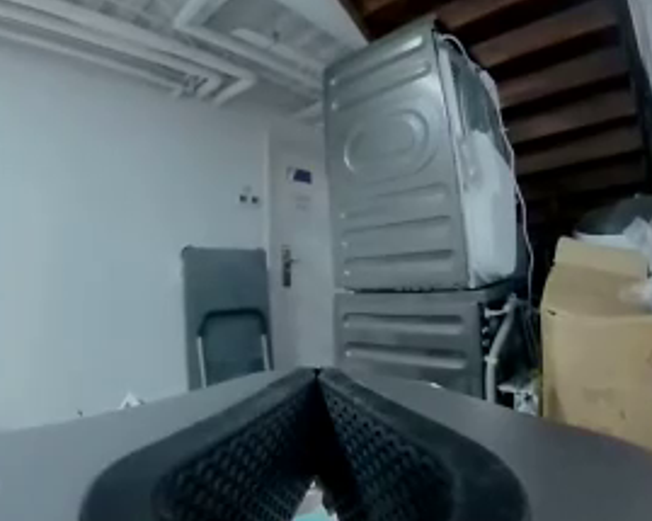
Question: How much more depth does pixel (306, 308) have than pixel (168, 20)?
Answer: 109cm.

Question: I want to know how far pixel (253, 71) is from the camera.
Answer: 220cm.

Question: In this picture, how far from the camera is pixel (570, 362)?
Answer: 55cm.

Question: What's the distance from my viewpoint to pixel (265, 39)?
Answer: 184cm.

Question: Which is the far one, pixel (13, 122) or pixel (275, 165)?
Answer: Pixel (275, 165).

